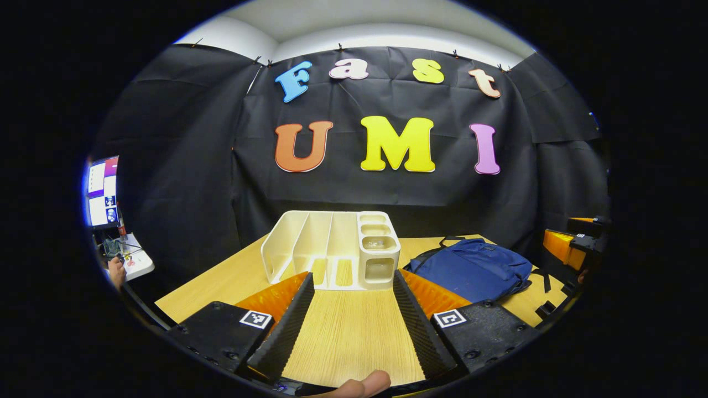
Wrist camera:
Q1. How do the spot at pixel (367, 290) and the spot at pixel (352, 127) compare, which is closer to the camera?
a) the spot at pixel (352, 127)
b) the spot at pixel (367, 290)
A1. b

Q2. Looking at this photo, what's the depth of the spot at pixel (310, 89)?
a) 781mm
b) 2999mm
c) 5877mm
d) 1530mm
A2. a

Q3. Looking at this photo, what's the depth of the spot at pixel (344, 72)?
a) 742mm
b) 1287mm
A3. a

